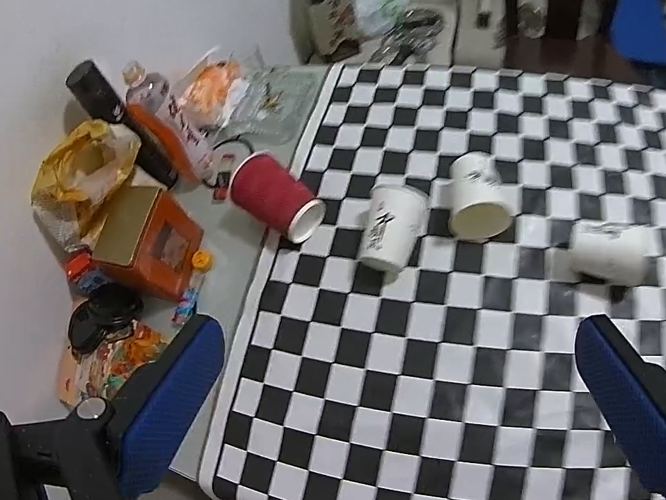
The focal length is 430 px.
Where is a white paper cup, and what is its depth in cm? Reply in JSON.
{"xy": [481, 208], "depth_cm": 47.1}
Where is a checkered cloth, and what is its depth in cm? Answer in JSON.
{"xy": [419, 416], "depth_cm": 40.9}
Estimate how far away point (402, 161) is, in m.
0.592
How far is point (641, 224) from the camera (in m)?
0.492
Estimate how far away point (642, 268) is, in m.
0.406
